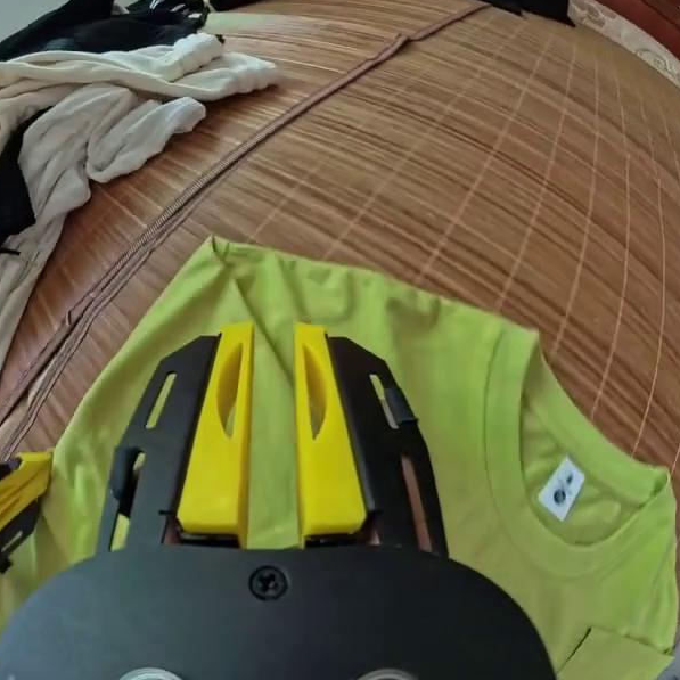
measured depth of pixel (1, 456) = 18.0 cm.
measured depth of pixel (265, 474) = 18.7 cm.
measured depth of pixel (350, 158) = 27.3 cm.
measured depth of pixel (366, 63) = 33.8 cm.
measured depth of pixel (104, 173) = 26.1 cm.
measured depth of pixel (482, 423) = 19.9 cm.
